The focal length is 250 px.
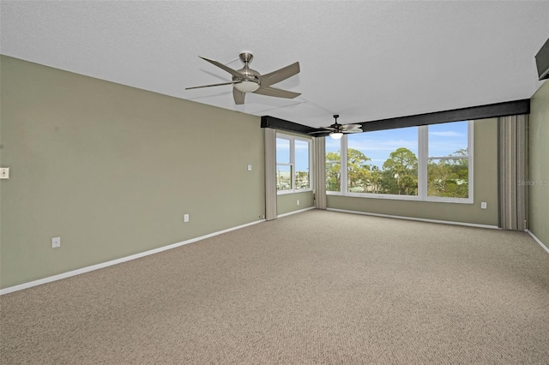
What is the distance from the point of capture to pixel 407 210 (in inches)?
240

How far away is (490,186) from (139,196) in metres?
6.50

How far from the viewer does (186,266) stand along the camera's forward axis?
3240 mm

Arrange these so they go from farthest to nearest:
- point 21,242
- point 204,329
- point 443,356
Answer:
point 21,242
point 204,329
point 443,356

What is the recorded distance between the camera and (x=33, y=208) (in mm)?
2738

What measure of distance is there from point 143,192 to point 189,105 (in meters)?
1.65

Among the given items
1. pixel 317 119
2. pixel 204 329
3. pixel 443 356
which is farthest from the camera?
pixel 317 119

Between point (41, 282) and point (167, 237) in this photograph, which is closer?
point (41, 282)

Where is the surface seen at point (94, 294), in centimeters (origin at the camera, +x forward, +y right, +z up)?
(254, -186, -116)

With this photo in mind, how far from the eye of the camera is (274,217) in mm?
6023

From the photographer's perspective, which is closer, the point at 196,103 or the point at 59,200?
the point at 59,200

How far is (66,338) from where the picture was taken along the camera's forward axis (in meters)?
1.88

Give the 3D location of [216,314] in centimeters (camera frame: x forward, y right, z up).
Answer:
(215, -51, -116)

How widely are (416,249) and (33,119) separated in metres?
5.27

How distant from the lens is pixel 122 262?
3383mm

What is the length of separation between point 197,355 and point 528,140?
6211mm

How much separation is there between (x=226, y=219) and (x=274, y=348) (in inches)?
133

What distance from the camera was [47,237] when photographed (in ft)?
9.30

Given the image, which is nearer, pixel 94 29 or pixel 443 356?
pixel 443 356

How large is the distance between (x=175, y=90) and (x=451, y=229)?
576 cm

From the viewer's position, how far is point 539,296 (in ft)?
7.73

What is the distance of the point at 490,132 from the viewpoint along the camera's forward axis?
4.90 m

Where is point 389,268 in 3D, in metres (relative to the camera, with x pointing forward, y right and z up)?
(3.09, 1.44, -1.08)
